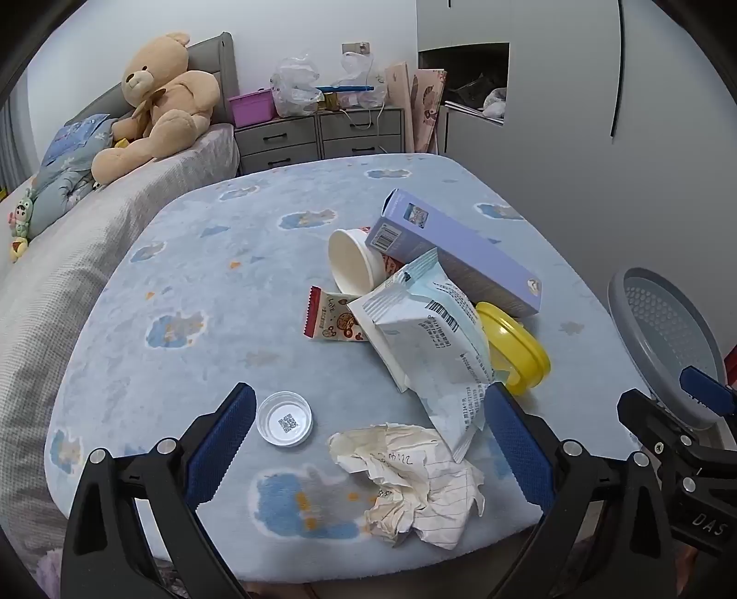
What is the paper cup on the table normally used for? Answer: Holding drinks
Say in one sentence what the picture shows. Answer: A gripper with blue pads is held over a bedroom table scattered with packaging and crumpled paper, with a big teddy bear sitting on a bed in the background.
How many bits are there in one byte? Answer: Eight
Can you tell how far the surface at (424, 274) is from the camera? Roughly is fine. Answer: 17 centimetres.
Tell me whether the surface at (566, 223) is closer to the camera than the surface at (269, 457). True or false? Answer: False.
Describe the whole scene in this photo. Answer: A table with a pale blue patterned cover holds a loose group of items, including a long purple box, a paper cup, a white and pale blue packet, a yellow plastic item, a small round white cap and a crumpled piece of paper. Behind it is a bedroom with a large teddy bear on a bed, grey drawers and a pale wardrobe. Dark gripper jaws with blue pads reach in from the bottom of the view.
